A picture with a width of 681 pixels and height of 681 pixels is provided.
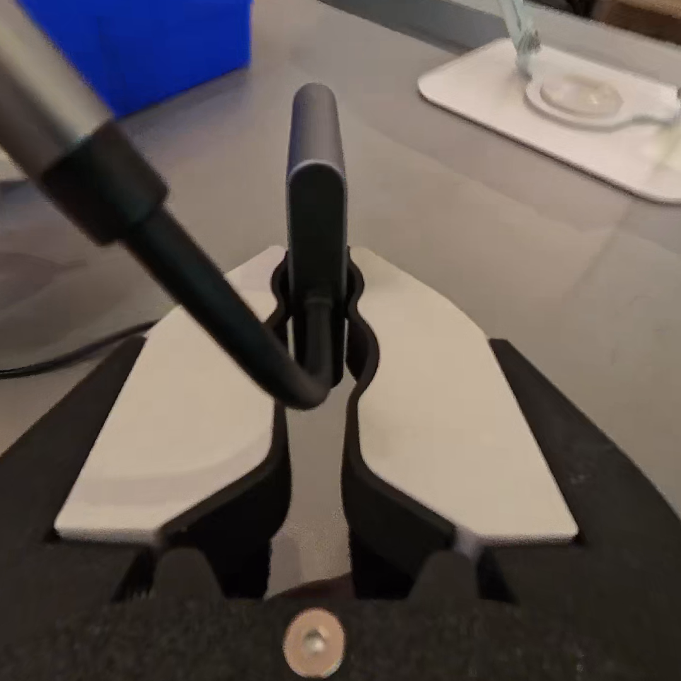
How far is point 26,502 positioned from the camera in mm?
67

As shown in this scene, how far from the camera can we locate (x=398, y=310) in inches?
4.03

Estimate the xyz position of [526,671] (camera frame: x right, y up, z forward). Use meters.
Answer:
(0.017, -0.030, 0.052)

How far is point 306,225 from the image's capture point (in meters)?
0.093

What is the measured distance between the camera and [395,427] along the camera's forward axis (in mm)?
79

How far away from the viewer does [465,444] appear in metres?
0.077

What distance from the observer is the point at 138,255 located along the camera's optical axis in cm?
4.8

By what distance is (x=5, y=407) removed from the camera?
22.0 centimetres

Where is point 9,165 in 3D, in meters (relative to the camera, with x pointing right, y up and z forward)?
(-0.130, 0.070, 0.188)

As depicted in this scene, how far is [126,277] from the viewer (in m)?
0.270

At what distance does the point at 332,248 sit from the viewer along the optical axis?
9.7cm
